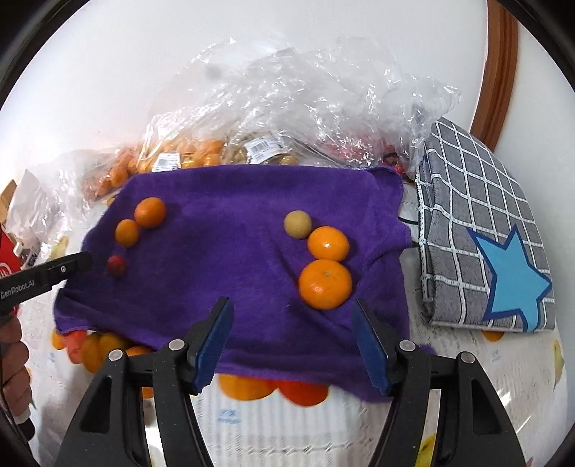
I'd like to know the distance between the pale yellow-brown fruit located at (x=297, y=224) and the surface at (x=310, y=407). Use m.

I'd say 0.16 metres.

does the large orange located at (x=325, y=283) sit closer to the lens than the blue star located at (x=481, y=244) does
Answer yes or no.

yes

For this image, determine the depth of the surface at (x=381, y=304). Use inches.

Close to 6 inches.

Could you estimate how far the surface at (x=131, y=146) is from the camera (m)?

I'd estimate 0.34 metres.

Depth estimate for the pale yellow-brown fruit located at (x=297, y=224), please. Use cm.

The camera is 20 centimetres from the pale yellow-brown fruit located at (x=297, y=224).

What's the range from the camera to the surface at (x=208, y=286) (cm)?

It's roughly 18 centimetres from the lens.

